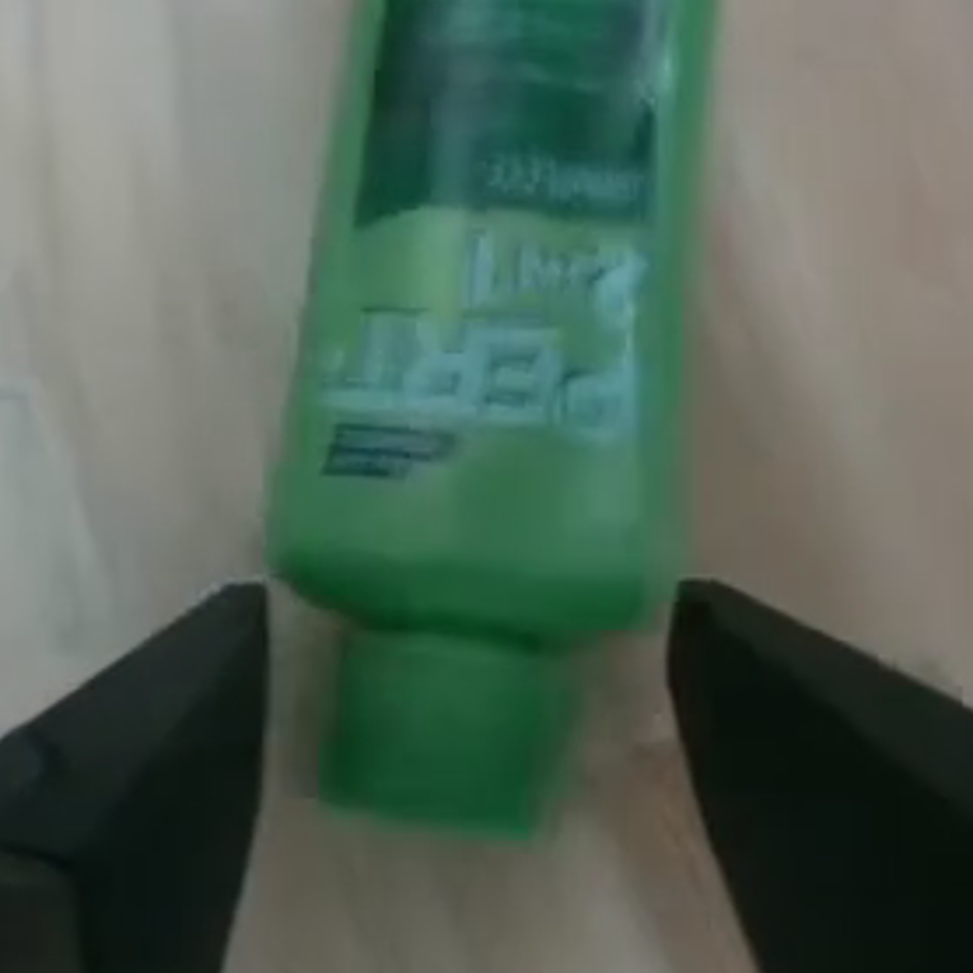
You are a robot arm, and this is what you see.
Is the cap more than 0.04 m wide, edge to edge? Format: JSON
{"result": false}
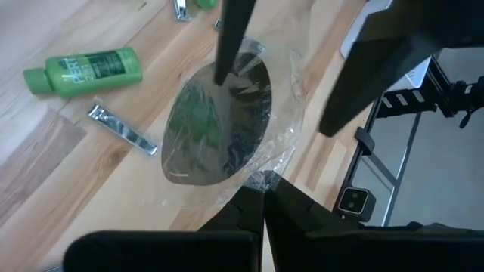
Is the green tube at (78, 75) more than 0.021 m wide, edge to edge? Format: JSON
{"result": true}
